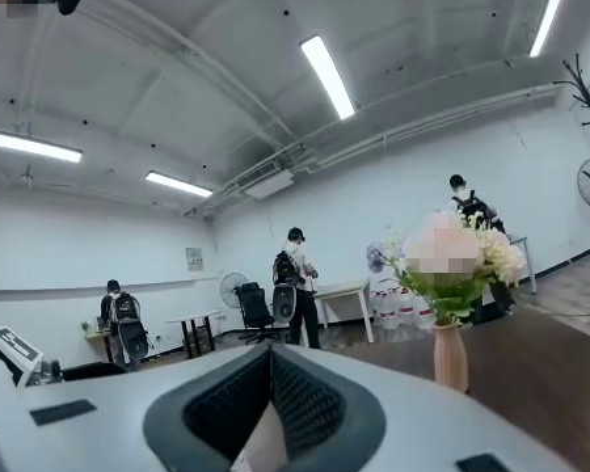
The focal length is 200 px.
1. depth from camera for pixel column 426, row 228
Roughly 9.8 in
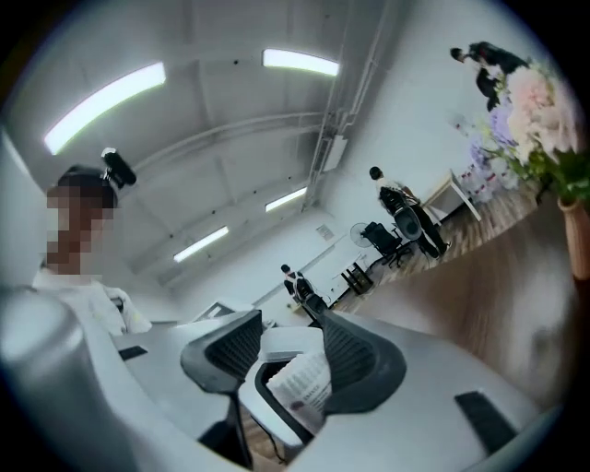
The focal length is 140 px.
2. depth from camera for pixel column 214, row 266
Roughly 140.4 in
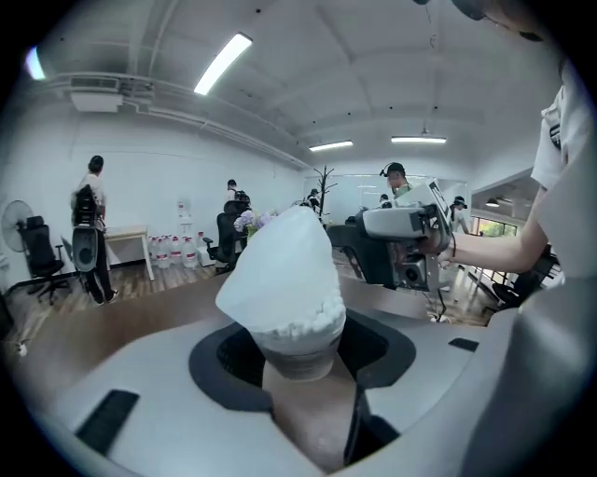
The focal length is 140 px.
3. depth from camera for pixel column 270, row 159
Roughly 154.3 in
